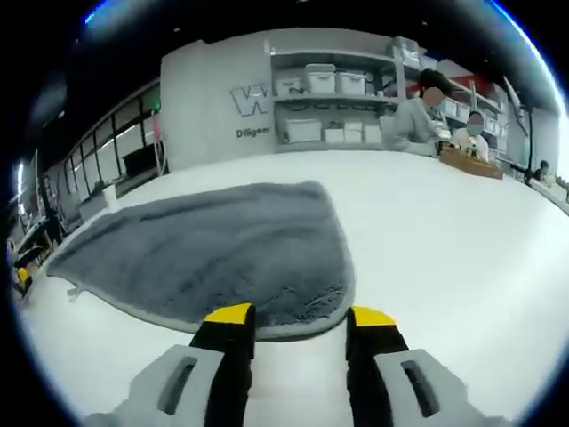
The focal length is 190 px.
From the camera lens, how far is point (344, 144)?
6.749 feet

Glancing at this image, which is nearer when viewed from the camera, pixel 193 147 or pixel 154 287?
pixel 154 287

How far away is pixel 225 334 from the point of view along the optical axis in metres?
0.074

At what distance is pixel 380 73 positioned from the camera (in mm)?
1878

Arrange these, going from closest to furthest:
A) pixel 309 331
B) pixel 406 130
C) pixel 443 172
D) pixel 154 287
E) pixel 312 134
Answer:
pixel 309 331
pixel 154 287
pixel 443 172
pixel 406 130
pixel 312 134

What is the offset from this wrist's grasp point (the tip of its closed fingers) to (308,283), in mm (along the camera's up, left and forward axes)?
(5, 0, 21)

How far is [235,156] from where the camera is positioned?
2.467m

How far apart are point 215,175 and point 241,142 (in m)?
2.072

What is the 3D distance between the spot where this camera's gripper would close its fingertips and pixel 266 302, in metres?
0.035

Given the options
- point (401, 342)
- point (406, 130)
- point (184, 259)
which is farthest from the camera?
point (406, 130)

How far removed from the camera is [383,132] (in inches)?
46.48

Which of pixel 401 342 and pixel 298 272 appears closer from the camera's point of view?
pixel 401 342

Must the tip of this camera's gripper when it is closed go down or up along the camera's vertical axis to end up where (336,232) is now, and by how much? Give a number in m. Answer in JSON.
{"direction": "up", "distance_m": 0.043}

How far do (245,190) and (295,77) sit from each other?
8.003 ft

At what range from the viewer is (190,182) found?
1.896ft

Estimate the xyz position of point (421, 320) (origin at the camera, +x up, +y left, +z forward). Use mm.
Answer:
(-74, -95, 103)

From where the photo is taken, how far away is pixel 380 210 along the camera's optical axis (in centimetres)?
27.0

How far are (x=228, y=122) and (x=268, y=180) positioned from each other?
7.695ft

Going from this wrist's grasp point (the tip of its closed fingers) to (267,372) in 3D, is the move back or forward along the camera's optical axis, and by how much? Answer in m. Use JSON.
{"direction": "back", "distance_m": 0.040}

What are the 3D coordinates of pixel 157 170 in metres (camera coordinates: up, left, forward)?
(0.755, 1.996, 2.132)

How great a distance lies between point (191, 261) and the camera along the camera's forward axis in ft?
0.595

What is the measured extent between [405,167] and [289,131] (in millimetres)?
1777

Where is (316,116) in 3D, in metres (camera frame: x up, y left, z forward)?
(1.444, -0.298, 2.264)

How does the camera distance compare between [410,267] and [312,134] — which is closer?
[410,267]

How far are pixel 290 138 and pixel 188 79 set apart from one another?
1.809 meters

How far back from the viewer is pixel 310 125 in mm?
1999

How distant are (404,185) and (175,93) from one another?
2.983 metres
